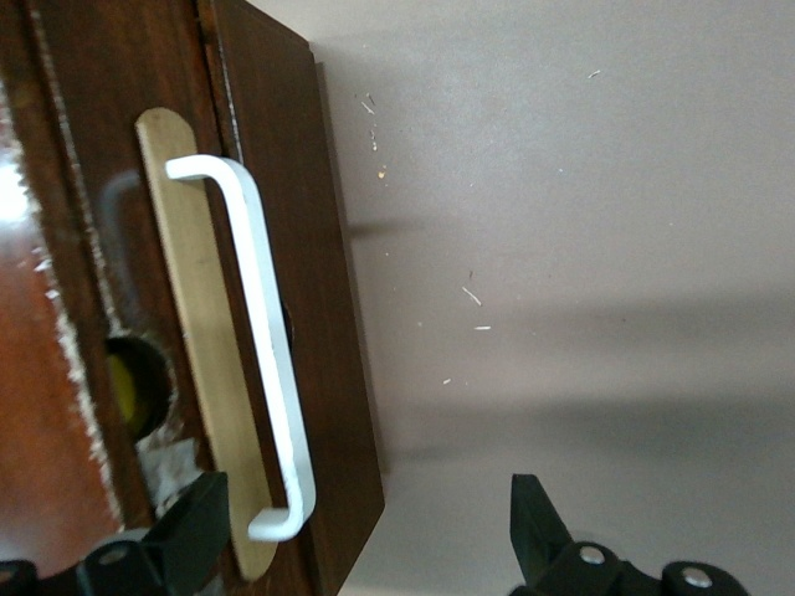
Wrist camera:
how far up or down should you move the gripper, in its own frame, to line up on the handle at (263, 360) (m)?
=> up 0.037 m
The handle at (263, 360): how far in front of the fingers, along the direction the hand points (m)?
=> 0.030 m
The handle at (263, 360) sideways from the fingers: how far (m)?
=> left 0.044 m
